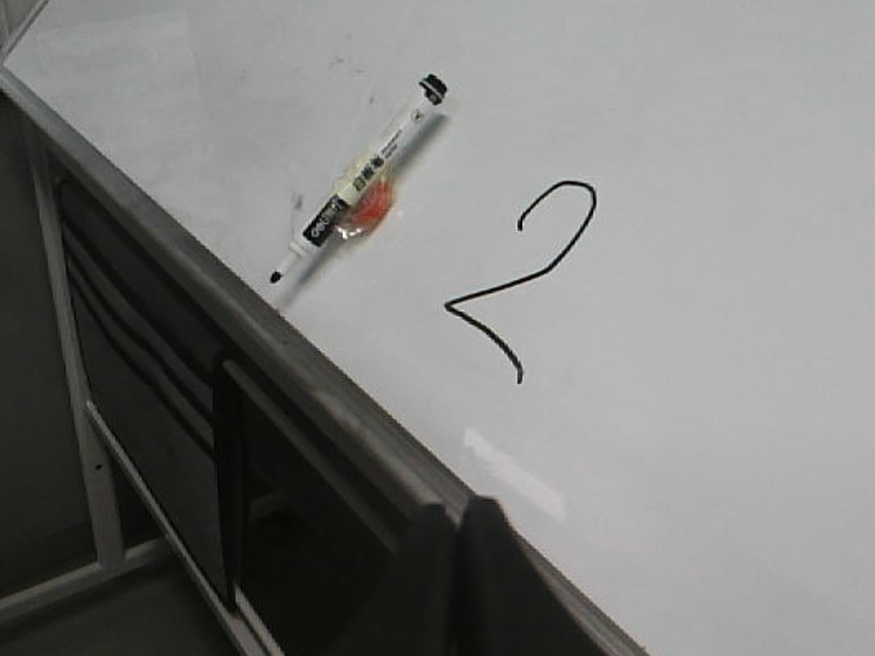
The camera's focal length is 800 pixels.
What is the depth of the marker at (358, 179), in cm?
41.7
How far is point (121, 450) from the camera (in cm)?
99.0
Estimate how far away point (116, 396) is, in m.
0.919
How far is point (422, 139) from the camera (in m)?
0.435
